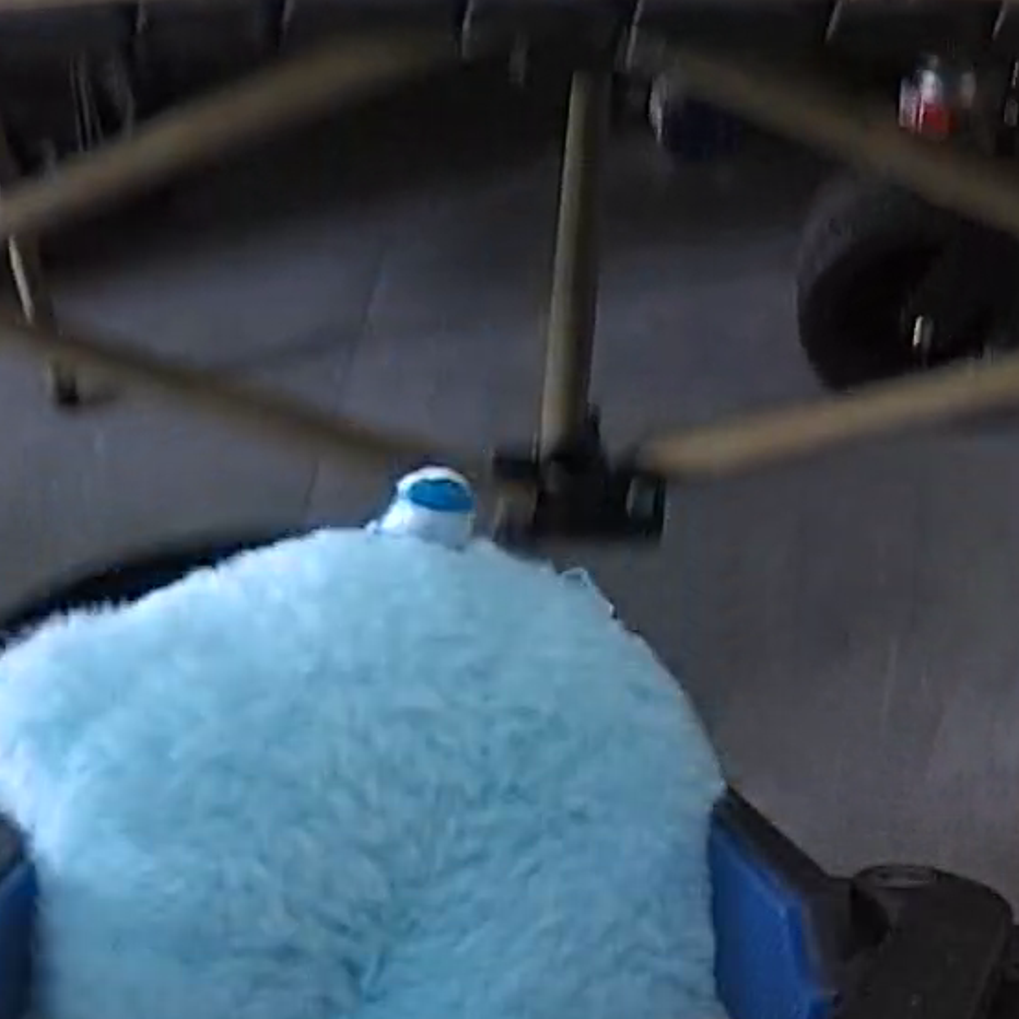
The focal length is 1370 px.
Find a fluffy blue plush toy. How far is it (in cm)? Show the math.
Position in the image: (363, 808)
Edge pixels: (19, 829), (706, 829)
Apparent size = 706 − 19 = 687 px
Actual size ≈ 6.1 cm
Depth = focal length × actual size ÷ apparent size = 1370 × 6.1 ÷ 687 = 12.2 cm
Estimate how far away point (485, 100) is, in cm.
130.6
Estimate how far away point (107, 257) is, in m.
1.149
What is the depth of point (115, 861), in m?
0.107
